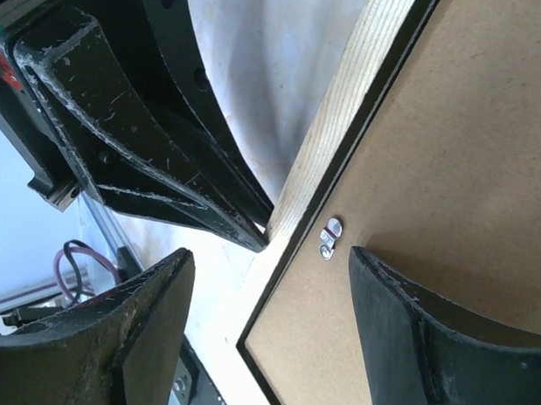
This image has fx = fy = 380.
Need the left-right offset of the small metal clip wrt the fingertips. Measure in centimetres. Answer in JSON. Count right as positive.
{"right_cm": 2.5}
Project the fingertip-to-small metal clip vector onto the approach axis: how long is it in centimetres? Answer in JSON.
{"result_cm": 1.4}
